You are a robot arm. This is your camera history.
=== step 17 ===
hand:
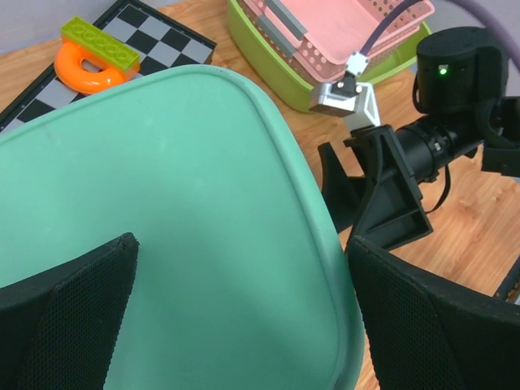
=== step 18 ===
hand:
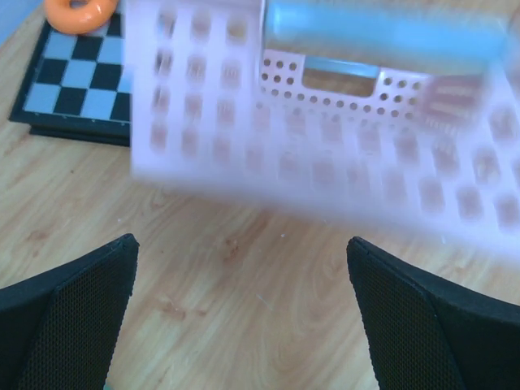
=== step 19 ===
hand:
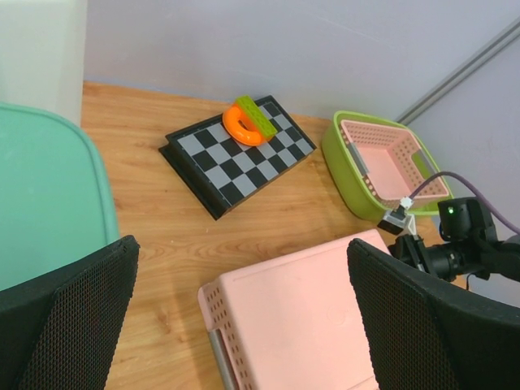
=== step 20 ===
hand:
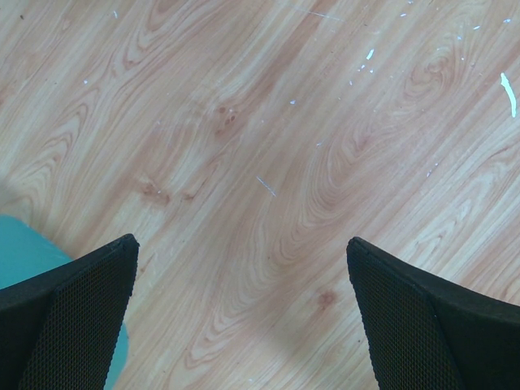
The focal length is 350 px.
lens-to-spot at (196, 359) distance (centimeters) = 29.7
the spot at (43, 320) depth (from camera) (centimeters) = 7.8
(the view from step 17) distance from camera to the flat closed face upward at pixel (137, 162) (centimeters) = 15.1
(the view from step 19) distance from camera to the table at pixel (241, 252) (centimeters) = 57.4
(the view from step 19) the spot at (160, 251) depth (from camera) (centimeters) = 49.8
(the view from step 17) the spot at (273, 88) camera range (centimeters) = 57.7
